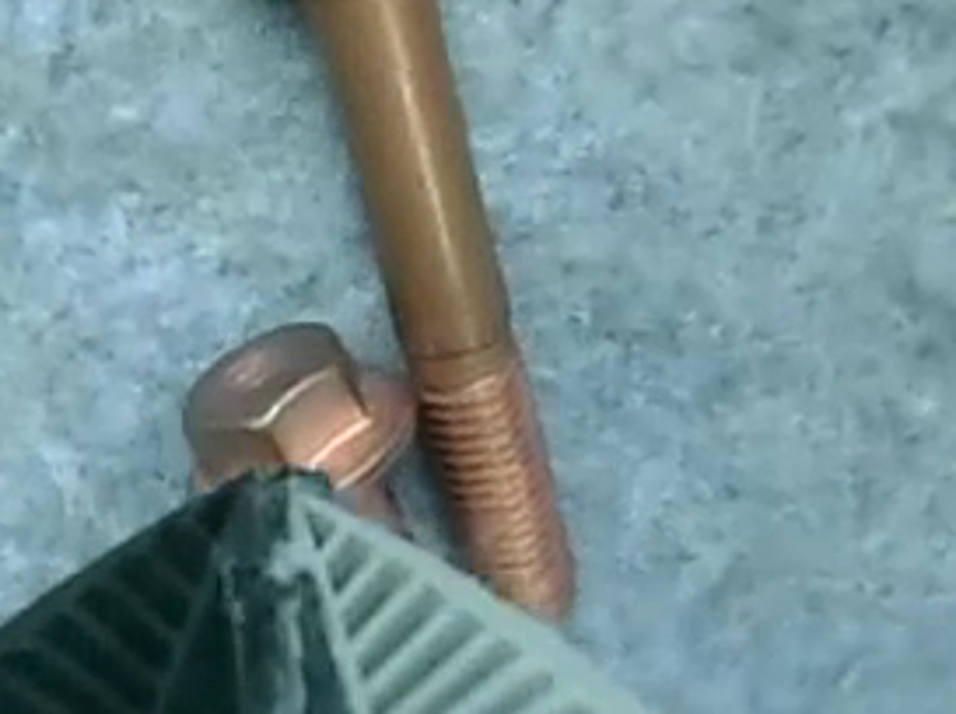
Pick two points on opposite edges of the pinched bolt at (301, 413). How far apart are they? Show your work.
Physical size ≈ 1.9 cm
Edge pixels: (190, 391), (413, 436)
Size in pixels = √((413 - 190)² + (436 - 391)²) = 227 px
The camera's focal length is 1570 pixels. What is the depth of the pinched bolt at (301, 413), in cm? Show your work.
Distance from the camera = focal length · physical size / size in pixels = 1570 · 1.9 / 227 = 13.1 cm
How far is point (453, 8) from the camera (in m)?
0.127
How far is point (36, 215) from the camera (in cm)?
13.2
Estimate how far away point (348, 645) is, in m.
0.110
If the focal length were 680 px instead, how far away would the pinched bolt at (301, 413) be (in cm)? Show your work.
Distance from the camera = focal length · physical size / size in pixels = 680 · 1.9 / 227 = 5.7 cm
